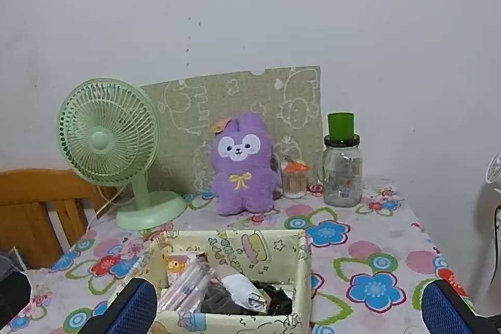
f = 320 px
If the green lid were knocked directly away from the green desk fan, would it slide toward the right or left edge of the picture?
Right

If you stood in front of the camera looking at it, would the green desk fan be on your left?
No

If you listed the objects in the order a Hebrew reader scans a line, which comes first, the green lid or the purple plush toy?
The green lid

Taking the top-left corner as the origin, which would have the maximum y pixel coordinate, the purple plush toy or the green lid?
The purple plush toy

